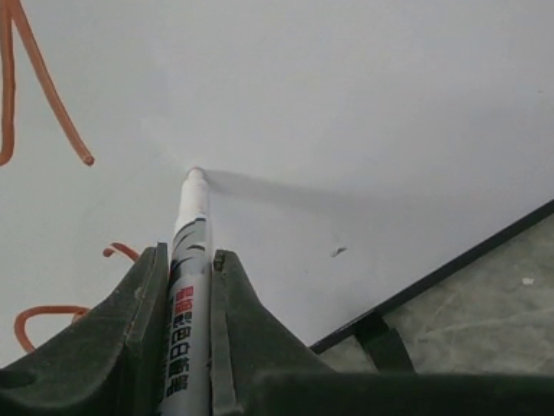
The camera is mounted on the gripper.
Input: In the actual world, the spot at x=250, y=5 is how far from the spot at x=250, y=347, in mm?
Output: 105 mm
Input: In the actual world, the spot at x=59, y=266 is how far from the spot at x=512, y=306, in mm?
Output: 182 mm
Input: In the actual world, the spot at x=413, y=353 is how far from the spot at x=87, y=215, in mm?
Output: 152 mm
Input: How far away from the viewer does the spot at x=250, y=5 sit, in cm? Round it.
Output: 16 cm
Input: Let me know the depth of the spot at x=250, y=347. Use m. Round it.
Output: 0.09 m
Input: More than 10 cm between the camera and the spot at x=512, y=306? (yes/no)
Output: yes
